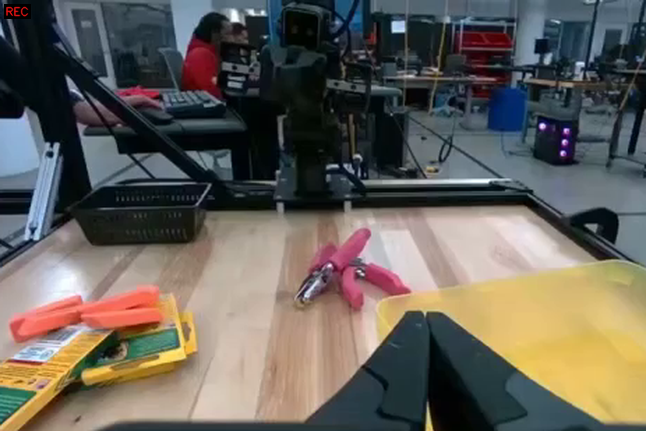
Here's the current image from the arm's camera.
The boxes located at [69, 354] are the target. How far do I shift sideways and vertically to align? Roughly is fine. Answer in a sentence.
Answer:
Aligning the claw with the boxes located at [69, 354] in the gripper's own frame takes 0.24 m to the left and 0.13 m down.
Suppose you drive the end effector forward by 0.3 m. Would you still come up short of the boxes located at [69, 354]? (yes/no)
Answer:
no
